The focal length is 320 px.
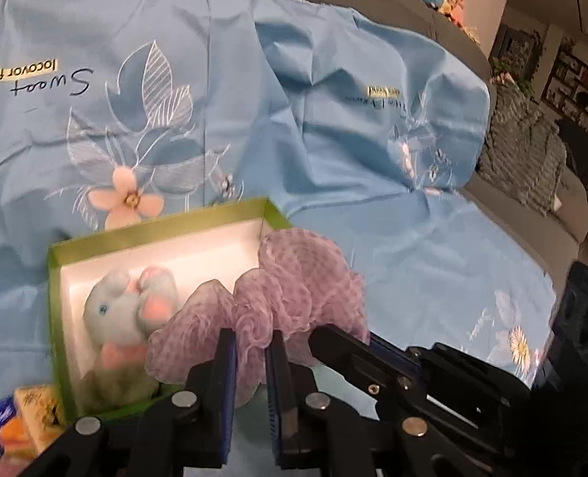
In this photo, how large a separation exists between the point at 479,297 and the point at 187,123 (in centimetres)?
50.9

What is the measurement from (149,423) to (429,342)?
1.278ft

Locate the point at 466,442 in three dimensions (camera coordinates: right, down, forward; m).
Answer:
(0.066, 0.071, 0.084)

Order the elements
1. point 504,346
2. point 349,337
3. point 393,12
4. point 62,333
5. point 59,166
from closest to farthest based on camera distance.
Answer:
point 349,337 → point 62,333 → point 59,166 → point 504,346 → point 393,12

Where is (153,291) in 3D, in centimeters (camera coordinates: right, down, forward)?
(-12.9, 4.9, 26.5)

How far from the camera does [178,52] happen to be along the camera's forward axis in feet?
0.908

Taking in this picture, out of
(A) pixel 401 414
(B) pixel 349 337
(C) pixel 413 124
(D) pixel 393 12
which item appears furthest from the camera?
(D) pixel 393 12

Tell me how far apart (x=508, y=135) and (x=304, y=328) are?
131.1 cm

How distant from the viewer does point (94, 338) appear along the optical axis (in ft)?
0.750

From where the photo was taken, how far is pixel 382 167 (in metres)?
0.578

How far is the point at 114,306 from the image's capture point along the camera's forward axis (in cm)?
23.7

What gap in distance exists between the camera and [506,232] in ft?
2.420

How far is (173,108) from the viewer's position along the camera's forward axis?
0.303 meters

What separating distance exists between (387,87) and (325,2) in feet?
0.783

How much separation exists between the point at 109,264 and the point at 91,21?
27.7cm

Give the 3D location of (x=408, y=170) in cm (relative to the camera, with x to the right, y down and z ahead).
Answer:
(24.0, -14.3, 61.5)

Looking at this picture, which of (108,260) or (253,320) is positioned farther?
(108,260)

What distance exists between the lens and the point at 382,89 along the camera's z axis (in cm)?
45.5

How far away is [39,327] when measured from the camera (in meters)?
0.249

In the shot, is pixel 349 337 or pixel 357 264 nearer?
pixel 349 337

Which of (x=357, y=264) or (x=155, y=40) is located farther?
(x=357, y=264)

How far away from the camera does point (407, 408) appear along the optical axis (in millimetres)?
101

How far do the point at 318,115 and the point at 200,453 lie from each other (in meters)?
0.479
